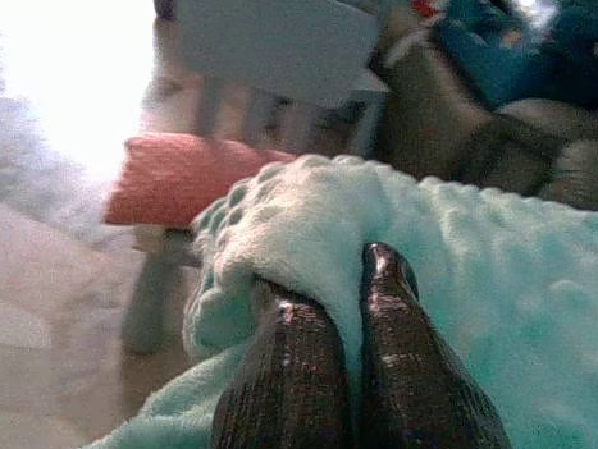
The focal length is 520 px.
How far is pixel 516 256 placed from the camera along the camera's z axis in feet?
0.42

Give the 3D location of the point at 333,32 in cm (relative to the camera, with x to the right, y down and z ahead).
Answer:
(6.0, -33.0, 90.4)

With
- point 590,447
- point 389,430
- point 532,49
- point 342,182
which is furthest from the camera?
point 532,49

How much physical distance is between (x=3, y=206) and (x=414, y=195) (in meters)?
1.20

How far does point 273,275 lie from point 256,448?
0.03m

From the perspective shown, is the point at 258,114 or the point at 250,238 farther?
the point at 258,114

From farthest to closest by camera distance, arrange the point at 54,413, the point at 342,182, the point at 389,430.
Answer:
the point at 54,413 > the point at 342,182 > the point at 389,430

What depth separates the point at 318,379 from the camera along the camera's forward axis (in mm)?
63

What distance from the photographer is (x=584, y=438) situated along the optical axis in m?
0.09

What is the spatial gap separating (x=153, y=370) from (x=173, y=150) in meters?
0.40

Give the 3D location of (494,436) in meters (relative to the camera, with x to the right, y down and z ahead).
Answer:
(0.023, 0.025, 0.061)

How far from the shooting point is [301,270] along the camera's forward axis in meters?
0.08

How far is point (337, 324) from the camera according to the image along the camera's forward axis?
0.07 m

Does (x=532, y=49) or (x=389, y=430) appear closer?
(x=389, y=430)

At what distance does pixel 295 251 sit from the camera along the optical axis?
87 millimetres

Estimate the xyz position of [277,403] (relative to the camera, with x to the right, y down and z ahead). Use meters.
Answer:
(-0.003, 0.021, 0.060)

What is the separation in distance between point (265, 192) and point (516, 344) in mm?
66

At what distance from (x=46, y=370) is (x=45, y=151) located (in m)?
0.65

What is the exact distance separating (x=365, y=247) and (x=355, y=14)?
0.88 m

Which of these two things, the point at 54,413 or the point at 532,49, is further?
the point at 532,49

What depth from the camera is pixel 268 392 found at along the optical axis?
2.43 inches

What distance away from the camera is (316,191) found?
0.370 feet

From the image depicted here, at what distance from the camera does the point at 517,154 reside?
39.61 inches
